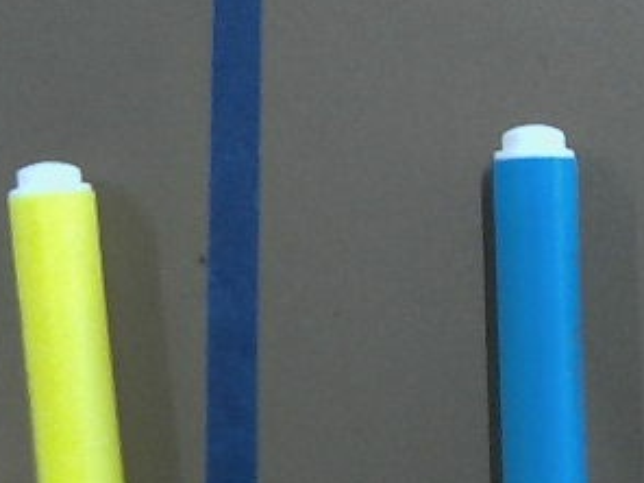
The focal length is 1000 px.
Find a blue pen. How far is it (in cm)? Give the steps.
Pixel: (534, 166)
Endpoints: (500, 389), (581, 386)
Size in pixels = sqrt((581 - 500)^2 + (389 - 386)^2) = 81 px
Real size: about 1.5 cm
Depth = focal length * real size / size in pixels = 1000 * 1.5 / 81 = 18.5 cm
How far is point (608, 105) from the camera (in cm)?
19.7
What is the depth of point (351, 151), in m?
0.198
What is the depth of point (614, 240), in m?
0.194
